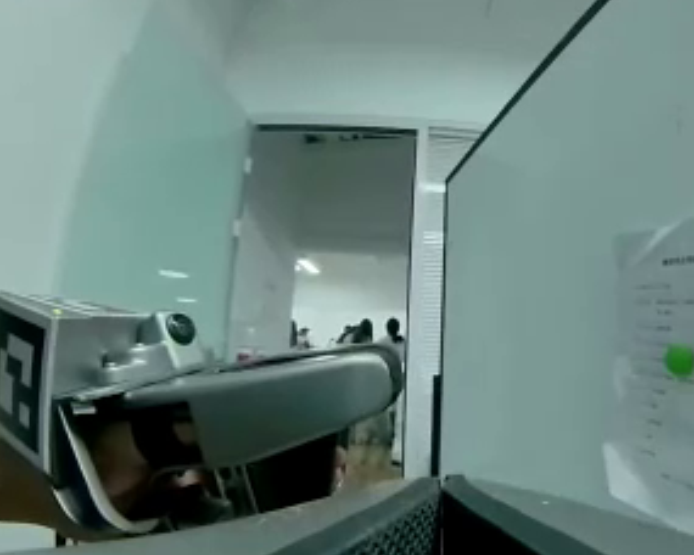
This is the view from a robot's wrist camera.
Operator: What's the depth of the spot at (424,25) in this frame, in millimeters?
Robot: 1942 mm
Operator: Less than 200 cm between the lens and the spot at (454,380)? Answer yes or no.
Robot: yes
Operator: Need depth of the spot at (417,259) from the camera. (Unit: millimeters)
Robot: 1719 mm
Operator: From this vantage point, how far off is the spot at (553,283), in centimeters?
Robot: 46 cm
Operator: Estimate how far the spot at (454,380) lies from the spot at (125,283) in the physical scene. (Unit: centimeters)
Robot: 113 cm
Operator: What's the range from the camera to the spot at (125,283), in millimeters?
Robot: 1258 mm
